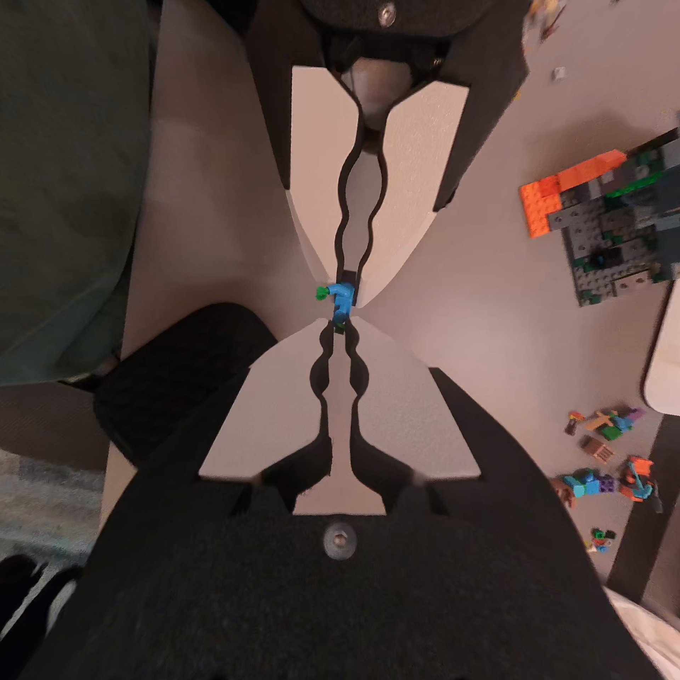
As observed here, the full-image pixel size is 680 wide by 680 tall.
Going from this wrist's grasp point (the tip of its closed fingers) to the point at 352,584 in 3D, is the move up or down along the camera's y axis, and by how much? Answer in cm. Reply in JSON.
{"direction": "down", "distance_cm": 4.7}

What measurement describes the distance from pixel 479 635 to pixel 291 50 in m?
0.162

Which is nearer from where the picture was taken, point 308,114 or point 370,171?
point 308,114

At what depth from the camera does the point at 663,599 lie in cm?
33.3

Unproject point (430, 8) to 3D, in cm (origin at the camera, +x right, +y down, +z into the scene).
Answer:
(2.9, -10.5, 9.1)

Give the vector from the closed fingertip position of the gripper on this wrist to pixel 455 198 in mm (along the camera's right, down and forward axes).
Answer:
(109, -125, 125)

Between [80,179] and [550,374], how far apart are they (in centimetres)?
43.9

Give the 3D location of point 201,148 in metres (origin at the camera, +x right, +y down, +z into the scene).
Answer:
(-0.125, -0.173, 0.258)

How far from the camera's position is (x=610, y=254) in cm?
26.1

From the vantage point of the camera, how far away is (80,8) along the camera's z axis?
17.9cm

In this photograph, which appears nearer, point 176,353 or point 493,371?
point 176,353

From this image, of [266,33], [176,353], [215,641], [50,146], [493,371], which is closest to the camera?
[215,641]

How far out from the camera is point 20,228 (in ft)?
0.594

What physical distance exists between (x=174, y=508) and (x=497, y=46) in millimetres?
162

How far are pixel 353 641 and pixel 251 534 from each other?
0.022 metres

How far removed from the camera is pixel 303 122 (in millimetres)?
111

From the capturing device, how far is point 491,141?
0.263 m

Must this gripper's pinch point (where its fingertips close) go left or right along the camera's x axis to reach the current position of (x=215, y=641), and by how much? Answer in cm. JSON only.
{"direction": "left", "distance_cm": 1.7}

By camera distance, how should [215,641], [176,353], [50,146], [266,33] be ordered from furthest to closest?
[176,353]
[50,146]
[266,33]
[215,641]

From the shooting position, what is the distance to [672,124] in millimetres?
264

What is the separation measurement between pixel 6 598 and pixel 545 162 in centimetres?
118.5

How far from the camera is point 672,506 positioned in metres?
0.318

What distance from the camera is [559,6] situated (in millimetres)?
245

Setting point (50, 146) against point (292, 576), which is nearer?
point (292, 576)

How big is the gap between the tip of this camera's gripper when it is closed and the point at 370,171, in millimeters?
192

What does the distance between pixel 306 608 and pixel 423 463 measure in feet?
0.118

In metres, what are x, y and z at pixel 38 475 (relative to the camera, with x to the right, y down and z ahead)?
(-1.093, 0.491, 1.035)
